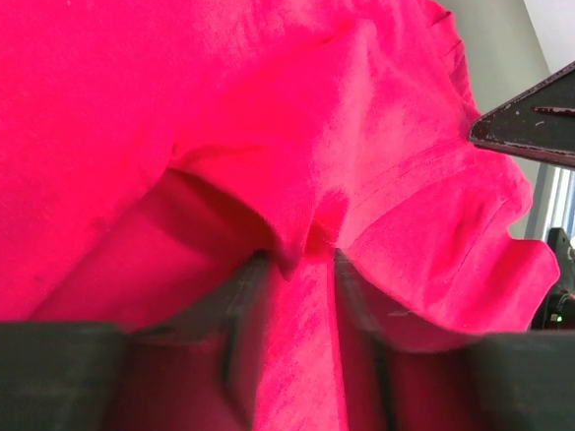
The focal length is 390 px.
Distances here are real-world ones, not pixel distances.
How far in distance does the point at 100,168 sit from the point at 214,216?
38mm

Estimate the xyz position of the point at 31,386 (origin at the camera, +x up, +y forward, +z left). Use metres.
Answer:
(-0.014, 0.032, 0.021)

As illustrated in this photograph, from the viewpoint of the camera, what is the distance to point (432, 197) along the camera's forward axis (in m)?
0.230

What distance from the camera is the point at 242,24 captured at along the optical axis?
0.139 metres

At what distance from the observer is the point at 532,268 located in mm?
285

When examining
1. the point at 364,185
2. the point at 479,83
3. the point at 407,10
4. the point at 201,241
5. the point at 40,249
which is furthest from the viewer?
the point at 479,83

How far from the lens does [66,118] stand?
0.345 ft

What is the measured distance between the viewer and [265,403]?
0.485 ft

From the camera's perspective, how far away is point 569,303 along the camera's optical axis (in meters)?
0.343

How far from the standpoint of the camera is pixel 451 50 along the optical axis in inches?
9.69

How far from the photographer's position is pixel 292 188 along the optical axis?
0.403 feet

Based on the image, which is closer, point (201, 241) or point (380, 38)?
point (201, 241)

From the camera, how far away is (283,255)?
13.3 cm

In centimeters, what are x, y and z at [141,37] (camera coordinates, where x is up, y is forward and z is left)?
(5.5, 11.8, 4.5)

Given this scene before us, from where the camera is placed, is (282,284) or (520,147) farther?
(520,147)

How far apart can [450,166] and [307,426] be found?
0.551ft

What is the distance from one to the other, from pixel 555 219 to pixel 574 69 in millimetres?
261

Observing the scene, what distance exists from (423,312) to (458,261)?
45mm

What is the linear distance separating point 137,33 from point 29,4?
2.7 cm

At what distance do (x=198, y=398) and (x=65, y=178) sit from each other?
7.7 centimetres

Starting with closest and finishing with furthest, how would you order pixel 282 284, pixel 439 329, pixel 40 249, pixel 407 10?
pixel 439 329
pixel 40 249
pixel 282 284
pixel 407 10

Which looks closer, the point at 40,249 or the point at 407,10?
the point at 40,249

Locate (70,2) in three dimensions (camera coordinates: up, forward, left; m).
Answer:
(0.059, 0.106, 0.060)
